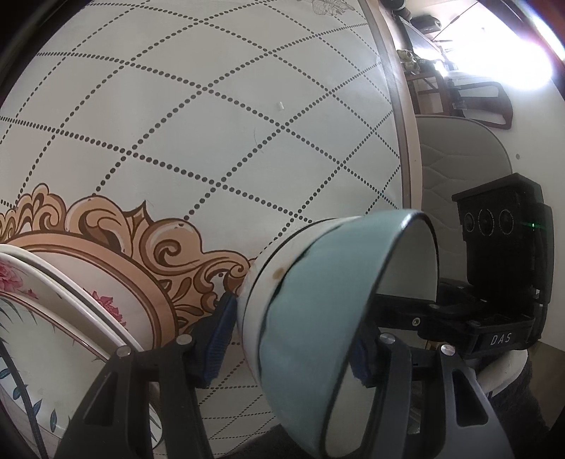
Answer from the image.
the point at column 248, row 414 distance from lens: 0.19 meters
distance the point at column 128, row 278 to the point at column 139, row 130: 0.09 meters
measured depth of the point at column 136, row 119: 0.09 meters
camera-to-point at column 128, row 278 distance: 0.11 meters
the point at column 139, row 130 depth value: 0.10 meters
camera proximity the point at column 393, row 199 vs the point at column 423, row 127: the point at column 393, row 199
